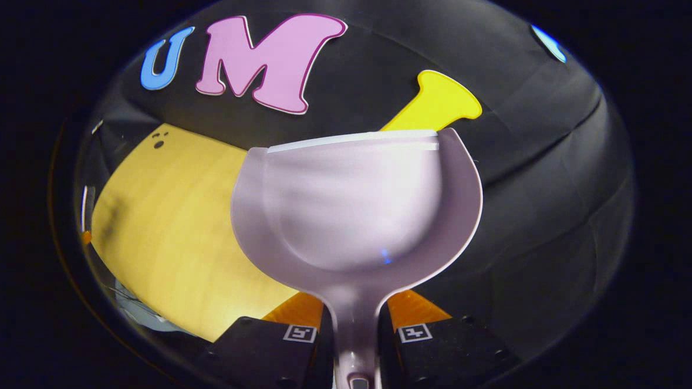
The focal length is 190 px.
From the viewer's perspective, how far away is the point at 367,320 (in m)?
0.08

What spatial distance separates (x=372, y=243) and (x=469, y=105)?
13.77 inches

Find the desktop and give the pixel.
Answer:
(165, 228)

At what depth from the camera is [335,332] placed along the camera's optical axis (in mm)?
70

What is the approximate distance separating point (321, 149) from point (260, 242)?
109 millimetres

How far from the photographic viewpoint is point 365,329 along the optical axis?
78 mm

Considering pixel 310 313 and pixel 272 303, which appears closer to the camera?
pixel 310 313

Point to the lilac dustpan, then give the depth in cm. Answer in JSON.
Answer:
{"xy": [354, 203], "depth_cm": 16.2}

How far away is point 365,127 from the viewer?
384mm

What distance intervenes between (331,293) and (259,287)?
0.36 metres

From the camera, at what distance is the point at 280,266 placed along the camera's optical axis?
0.412 ft

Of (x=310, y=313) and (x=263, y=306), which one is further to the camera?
(x=263, y=306)

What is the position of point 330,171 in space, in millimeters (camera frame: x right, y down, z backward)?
(-14, -24, -171)

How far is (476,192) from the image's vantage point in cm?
11.7

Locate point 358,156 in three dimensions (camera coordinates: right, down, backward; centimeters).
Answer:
(1.1, -3.9, -16.7)

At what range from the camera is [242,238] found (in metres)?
0.13

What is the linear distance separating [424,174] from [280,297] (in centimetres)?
42.8

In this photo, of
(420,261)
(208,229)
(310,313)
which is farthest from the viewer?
(208,229)

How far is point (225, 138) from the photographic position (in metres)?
0.50
